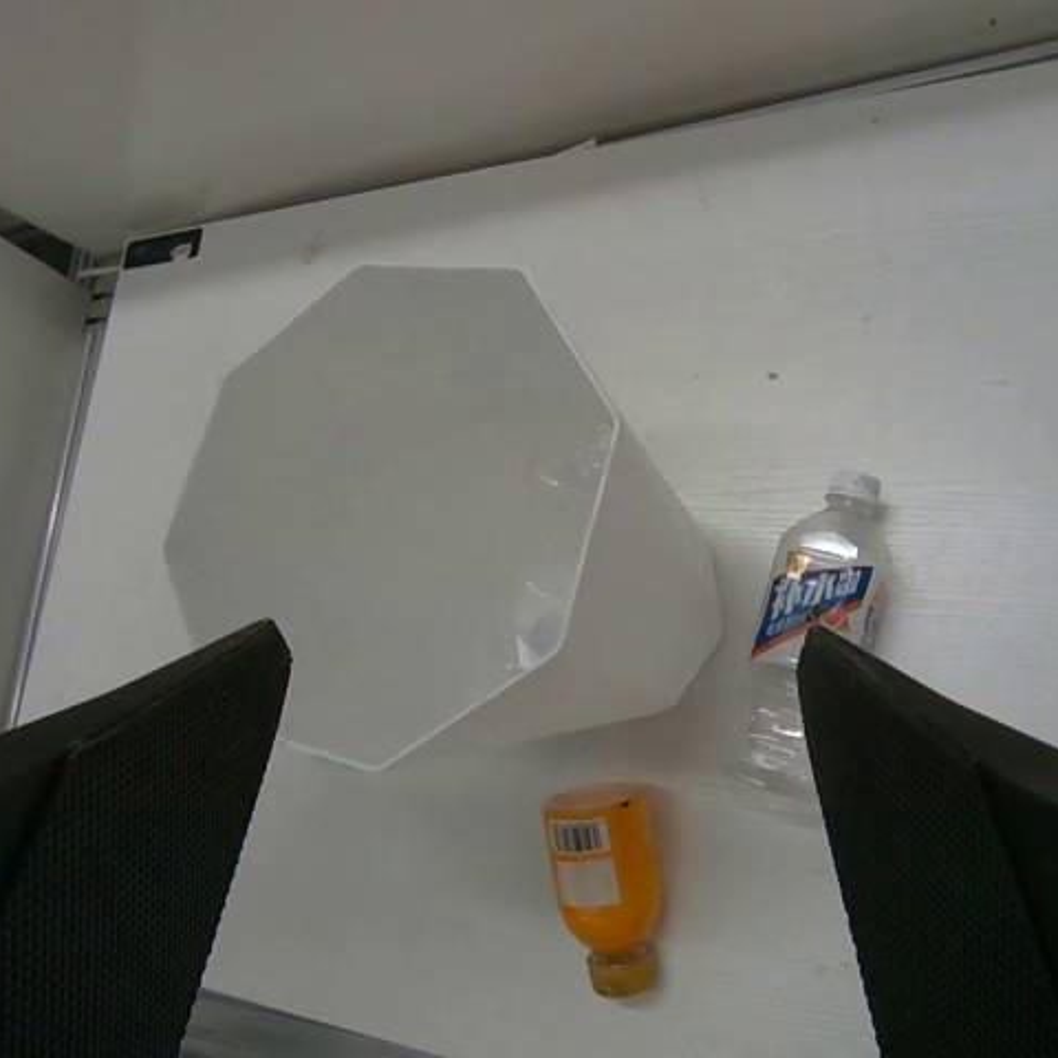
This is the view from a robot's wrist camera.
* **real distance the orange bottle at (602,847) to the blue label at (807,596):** 18.8 centimetres
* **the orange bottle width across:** 6.1 centimetres
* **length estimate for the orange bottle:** 12.2 centimetres
